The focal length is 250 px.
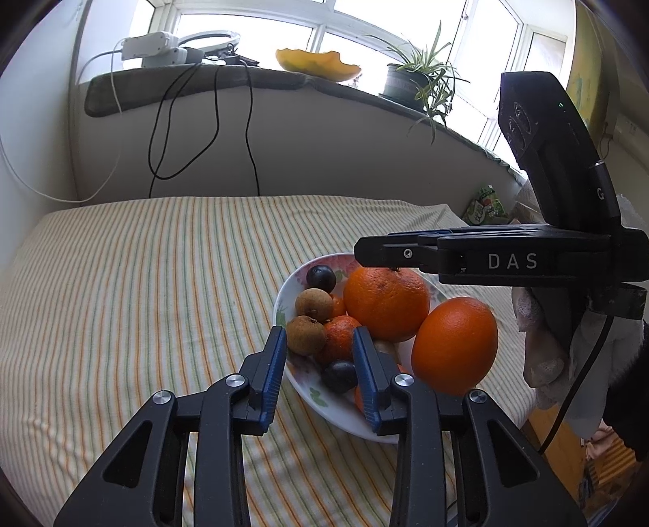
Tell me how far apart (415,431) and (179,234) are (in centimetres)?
27.4

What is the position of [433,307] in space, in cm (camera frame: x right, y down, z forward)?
(11.2, 3.6, 22.3)

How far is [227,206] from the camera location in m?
0.30

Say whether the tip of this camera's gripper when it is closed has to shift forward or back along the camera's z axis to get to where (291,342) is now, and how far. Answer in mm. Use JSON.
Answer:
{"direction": "forward", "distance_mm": 19}

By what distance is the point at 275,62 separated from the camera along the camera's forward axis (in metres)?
0.41

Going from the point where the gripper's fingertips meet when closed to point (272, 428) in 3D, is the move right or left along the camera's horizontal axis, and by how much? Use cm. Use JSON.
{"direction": "left", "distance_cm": 3.0}

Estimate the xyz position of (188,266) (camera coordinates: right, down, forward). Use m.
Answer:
(-0.126, -0.003, 0.217)

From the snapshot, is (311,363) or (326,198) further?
(326,198)

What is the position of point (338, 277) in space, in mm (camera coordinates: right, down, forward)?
(18, 7, 228)

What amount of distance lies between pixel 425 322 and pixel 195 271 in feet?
0.67

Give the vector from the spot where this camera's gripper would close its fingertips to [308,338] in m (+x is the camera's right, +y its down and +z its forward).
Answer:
(-0.007, 0.006, 0.016)

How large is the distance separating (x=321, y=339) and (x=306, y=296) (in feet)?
0.12

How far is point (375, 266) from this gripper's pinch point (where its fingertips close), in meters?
0.05

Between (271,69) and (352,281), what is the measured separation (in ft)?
1.32

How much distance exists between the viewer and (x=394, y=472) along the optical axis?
12.2cm

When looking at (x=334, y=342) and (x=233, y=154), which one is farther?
(x=233, y=154)

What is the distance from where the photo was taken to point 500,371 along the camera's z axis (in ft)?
0.68

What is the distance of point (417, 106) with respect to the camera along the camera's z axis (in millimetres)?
473

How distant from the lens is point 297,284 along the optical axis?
19.8 centimetres

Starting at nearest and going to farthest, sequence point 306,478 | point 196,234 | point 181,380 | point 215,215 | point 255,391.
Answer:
1. point 255,391
2. point 306,478
3. point 181,380
4. point 196,234
5. point 215,215

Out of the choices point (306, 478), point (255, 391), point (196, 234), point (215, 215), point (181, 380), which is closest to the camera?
point (255, 391)

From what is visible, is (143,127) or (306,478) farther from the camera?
(143,127)

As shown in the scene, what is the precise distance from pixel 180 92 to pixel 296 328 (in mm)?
415

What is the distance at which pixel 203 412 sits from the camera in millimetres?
62

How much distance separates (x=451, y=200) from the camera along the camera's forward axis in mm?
725

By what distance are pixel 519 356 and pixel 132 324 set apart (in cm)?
42.2

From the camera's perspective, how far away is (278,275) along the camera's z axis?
9.49 inches
